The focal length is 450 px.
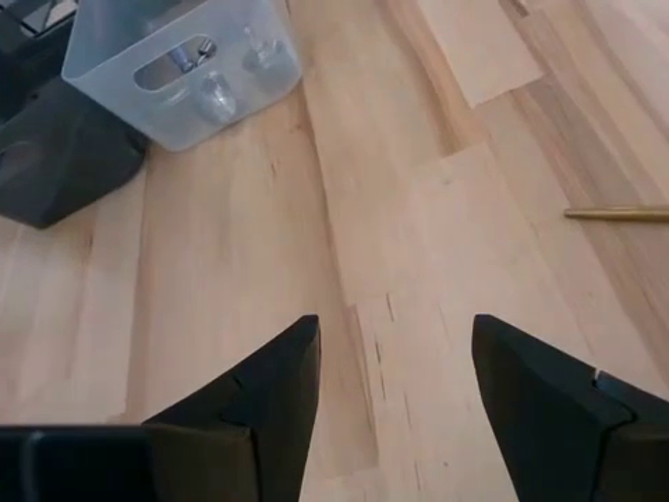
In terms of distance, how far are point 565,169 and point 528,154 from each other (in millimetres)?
20

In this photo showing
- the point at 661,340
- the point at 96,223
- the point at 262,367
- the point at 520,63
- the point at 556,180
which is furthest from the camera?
the point at 96,223

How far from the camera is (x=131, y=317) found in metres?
0.29

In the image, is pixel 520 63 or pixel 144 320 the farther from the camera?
pixel 144 320

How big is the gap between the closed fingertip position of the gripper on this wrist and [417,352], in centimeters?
9.8

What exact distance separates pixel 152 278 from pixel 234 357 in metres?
0.10

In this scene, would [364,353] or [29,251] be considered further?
[29,251]

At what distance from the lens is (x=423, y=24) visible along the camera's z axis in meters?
0.30

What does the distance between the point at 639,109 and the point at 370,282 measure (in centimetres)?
15.5

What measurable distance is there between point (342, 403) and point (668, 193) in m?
0.17

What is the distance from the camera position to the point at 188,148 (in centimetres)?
34.8

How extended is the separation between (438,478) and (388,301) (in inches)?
3.14

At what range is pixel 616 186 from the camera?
0.20 m

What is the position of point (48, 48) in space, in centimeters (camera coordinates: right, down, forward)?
(-27.9, -19.8, 45.5)

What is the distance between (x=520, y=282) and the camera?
19.4cm

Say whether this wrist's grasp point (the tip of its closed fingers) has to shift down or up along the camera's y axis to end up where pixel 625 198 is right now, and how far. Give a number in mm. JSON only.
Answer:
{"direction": "up", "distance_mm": 42}

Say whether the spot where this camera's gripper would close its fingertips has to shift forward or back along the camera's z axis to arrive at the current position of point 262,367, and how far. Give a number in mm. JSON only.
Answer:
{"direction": "back", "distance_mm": 33}

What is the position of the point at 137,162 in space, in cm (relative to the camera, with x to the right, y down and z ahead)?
(-15.3, -6.9, 35.9)

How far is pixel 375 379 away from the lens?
0.20 m

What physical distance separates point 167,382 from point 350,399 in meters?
0.11

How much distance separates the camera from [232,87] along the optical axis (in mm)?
311

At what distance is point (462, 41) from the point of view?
279 mm

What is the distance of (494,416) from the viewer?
9.2cm

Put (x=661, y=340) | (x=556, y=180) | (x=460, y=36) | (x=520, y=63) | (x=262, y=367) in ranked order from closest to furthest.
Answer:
1. (x=262, y=367)
2. (x=661, y=340)
3. (x=556, y=180)
4. (x=520, y=63)
5. (x=460, y=36)

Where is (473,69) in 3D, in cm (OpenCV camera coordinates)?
(8.3, -10.9, 26.4)

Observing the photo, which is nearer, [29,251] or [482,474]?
[482,474]

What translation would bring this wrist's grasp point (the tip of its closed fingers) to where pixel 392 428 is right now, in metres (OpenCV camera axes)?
(0.008, 0.056, 0.081)
